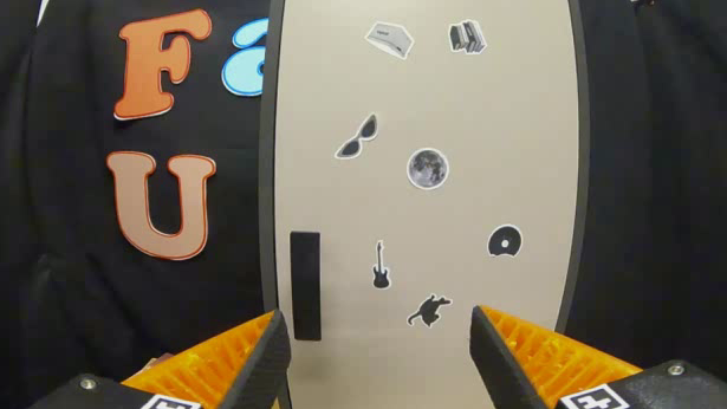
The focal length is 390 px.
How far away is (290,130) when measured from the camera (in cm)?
37.7

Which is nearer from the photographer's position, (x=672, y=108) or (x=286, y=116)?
(x=286, y=116)

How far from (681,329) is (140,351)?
1.581 metres

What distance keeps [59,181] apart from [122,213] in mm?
215

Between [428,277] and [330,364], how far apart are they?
16.7 centimetres

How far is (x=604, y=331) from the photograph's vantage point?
100.8 cm

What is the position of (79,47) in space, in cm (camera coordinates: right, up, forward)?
(-79.0, 45.0, 76.4)

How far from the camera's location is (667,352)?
0.850 metres

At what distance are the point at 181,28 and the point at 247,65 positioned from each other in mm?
231

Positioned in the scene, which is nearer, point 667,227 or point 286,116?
point 286,116

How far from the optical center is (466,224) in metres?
0.404

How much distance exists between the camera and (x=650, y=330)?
0.928 m

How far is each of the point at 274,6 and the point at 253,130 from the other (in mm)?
505

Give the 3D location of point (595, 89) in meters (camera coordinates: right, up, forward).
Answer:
(0.667, 0.359, 0.922)

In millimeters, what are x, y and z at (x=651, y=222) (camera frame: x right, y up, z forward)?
(881, -100, 957)

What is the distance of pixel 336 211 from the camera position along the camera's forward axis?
390 mm

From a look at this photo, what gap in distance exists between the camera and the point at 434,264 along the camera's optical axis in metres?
0.406

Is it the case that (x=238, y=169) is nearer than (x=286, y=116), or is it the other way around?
(x=286, y=116)

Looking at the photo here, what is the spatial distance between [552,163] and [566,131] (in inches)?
1.93

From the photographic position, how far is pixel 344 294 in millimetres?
403

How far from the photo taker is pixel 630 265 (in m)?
0.986
